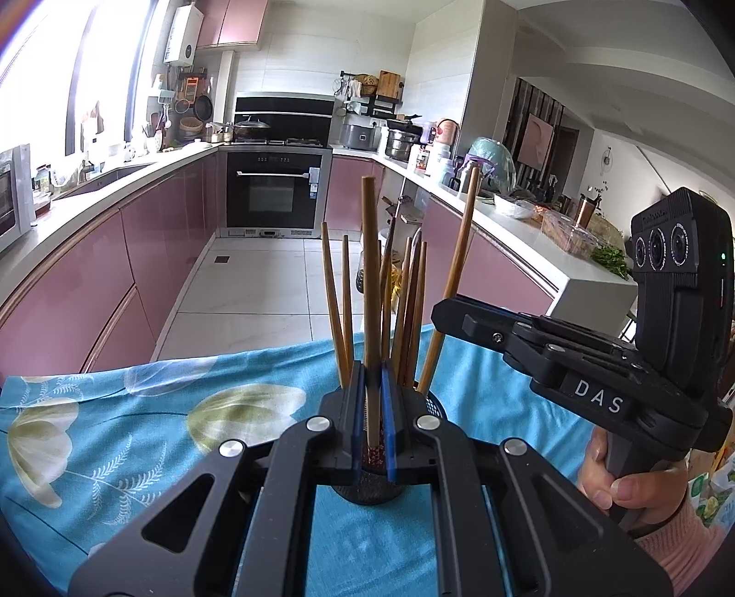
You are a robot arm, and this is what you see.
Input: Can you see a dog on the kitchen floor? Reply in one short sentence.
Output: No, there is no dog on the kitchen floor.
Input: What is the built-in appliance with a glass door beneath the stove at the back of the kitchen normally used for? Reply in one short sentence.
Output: It is normally used for cooking food.
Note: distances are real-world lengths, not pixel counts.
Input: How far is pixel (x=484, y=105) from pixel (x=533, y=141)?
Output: approximately 2176 mm
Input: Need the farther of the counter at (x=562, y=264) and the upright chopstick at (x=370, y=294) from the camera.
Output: the counter
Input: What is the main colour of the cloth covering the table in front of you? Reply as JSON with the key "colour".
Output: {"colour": "blue"}
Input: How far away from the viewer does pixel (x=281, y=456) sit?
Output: approximately 64 mm
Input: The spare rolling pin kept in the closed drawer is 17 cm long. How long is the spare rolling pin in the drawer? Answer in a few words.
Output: 17 cm long
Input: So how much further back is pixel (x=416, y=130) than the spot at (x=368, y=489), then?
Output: approximately 1525 mm
